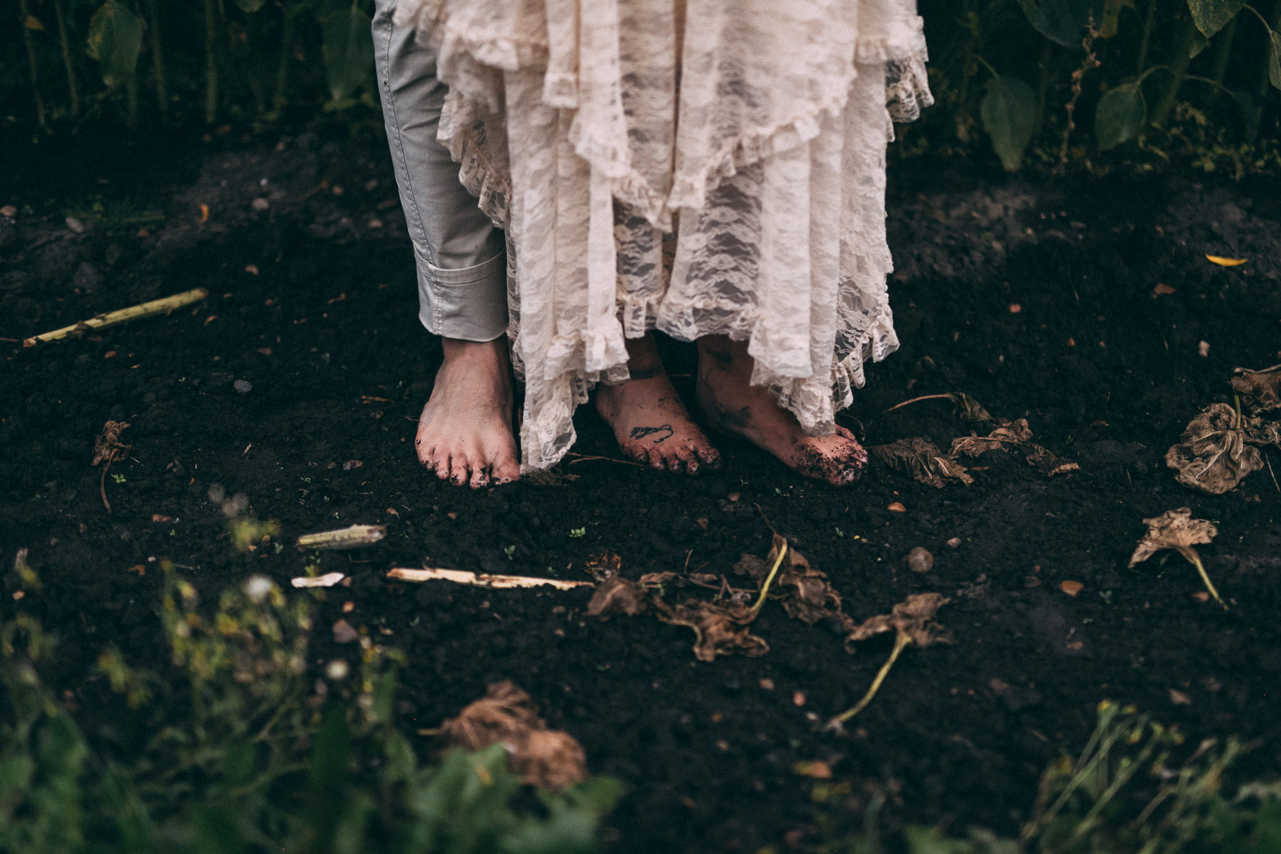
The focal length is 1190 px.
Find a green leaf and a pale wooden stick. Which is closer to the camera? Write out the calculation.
Green leaf: pixel (1008, 118), depth ≈ 154.9 cm
Pale wooden stick: pixel (479, 577), depth ≈ 113.5 cm
Compare the depths: 113.5 < 154.9
Answer: pale wooden stick
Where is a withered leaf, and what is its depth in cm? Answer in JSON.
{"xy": [519, 737], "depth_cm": 94.3}
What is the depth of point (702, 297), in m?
1.14
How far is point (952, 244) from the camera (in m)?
1.57
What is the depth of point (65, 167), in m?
1.65
